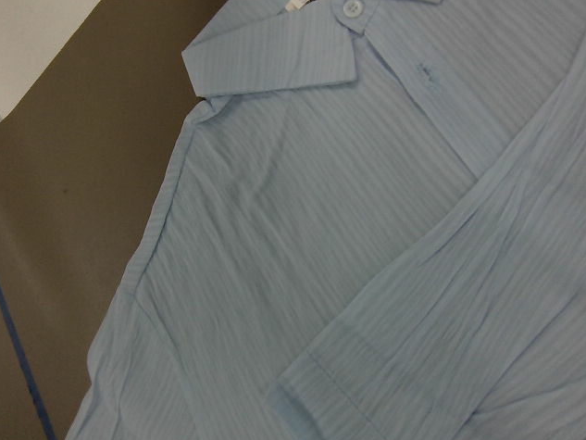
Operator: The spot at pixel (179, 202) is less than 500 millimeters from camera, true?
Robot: yes
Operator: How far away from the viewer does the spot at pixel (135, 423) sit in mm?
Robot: about 317 millimeters
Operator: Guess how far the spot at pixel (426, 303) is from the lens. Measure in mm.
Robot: about 237 millimeters
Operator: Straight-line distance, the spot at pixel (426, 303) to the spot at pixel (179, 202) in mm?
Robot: about 189 millimeters
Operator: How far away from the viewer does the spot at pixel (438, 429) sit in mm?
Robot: about 228 millimeters
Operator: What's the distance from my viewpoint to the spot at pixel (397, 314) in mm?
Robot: about 243 millimeters
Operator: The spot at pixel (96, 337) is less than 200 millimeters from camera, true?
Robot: no
